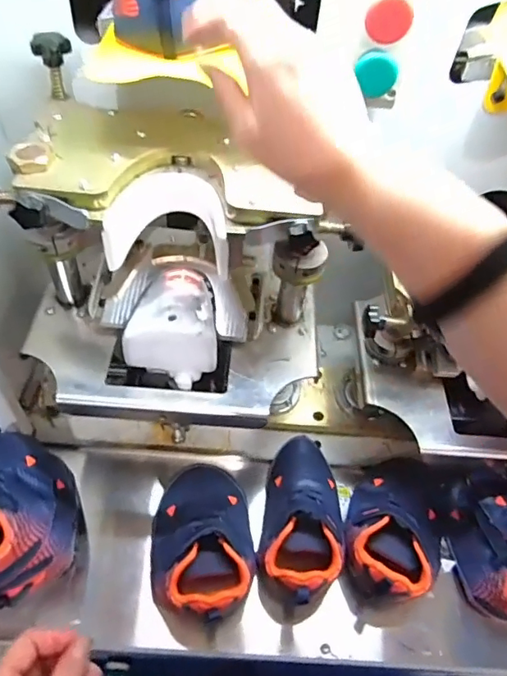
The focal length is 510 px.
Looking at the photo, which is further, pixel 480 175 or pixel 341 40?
pixel 480 175

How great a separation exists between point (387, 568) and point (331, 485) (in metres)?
0.121

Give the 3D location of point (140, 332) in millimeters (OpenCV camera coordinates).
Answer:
(-113, -5, 509)

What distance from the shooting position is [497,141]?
0.577m

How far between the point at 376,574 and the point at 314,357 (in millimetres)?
239

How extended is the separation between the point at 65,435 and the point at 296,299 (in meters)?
0.358

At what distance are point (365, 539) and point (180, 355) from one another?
11.33 inches

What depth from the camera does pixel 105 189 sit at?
1.432 feet

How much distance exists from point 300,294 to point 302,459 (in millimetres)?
211

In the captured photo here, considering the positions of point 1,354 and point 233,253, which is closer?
point 233,253

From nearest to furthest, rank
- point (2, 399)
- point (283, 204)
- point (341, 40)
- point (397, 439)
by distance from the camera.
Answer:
point (283, 204)
point (341, 40)
point (2, 399)
point (397, 439)

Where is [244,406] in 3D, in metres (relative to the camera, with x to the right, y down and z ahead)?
(-0.010, 0.069, 0.513)

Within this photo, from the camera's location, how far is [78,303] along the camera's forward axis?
0.574m

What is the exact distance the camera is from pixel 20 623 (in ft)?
1.820

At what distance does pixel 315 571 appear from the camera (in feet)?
1.749

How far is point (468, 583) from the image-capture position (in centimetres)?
58.0

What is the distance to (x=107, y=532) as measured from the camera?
1.113 meters

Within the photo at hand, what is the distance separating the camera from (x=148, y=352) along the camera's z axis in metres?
0.538

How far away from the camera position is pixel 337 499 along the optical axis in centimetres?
63.7

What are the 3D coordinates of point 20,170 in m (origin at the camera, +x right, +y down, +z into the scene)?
(-0.200, -0.144, 0.435)

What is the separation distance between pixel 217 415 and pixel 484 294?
0.978 ft

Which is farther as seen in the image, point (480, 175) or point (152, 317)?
point (480, 175)

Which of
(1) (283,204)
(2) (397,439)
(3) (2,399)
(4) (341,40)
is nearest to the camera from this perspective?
(1) (283,204)
